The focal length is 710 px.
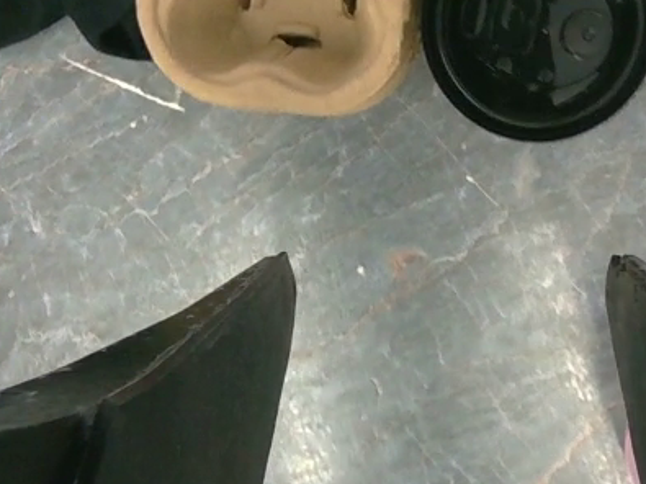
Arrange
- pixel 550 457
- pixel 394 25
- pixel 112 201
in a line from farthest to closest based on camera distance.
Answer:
pixel 112 201 > pixel 550 457 > pixel 394 25

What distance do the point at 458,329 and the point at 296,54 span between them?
160 millimetres

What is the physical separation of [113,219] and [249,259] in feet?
0.24

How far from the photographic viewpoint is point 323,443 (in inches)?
15.33

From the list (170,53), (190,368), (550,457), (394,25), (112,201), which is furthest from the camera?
(112,201)

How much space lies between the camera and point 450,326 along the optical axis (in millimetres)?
362

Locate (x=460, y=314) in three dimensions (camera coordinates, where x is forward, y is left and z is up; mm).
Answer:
(360, -71, -37)

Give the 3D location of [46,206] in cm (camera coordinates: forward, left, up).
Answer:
(40.2, 14.1, 2.0)

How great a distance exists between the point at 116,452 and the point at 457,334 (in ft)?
0.98

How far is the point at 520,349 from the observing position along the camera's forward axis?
0.36m

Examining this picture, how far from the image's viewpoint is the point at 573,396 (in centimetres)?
35.3

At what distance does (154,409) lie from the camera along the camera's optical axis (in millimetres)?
87

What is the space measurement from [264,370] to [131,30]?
25.6 centimetres

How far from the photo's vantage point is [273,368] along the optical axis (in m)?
0.14

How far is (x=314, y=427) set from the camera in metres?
0.39

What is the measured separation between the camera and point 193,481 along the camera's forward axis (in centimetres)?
10.0

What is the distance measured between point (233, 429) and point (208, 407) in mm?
12

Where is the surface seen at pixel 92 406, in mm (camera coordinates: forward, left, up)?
(80, 23, -17)

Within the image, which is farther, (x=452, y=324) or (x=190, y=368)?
(x=452, y=324)

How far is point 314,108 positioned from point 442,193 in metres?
0.10

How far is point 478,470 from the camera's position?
1.220ft

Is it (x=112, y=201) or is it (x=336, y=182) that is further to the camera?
(x=112, y=201)

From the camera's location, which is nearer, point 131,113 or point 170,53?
point 170,53
